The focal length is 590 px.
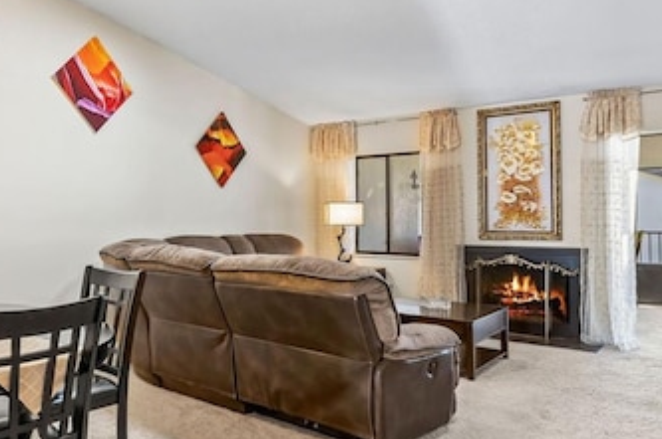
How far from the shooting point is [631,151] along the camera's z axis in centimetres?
575

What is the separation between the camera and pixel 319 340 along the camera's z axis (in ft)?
9.90

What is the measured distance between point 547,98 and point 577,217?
116 centimetres

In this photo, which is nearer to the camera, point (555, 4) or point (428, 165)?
point (555, 4)

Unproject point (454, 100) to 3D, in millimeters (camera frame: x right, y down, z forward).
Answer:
(1196, -1214, 6276)

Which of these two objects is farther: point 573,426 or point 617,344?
point 617,344

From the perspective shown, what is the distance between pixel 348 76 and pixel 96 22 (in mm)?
2404

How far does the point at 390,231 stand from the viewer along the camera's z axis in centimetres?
722

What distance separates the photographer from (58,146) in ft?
14.4

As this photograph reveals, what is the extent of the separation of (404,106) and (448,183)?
3.13 ft

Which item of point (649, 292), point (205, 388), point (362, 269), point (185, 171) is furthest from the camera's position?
point (649, 292)

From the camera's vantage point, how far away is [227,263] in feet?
10.4

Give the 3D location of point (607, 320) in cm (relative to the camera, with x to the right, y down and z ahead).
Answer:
(237, 89, 575)

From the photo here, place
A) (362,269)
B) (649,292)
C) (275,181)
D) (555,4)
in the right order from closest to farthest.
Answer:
(362,269), (555,4), (275,181), (649,292)

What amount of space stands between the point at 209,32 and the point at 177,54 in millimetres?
655

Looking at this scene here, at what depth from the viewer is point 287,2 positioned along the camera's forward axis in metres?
4.47

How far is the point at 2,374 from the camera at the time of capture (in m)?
1.75

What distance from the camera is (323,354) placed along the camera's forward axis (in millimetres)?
3049

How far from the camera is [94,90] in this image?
469cm

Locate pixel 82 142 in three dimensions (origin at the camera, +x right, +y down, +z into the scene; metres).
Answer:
(-2.06, -0.64, 4.59)

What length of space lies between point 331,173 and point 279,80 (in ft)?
5.38

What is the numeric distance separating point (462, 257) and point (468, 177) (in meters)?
0.83

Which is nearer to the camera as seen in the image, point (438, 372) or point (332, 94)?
point (438, 372)
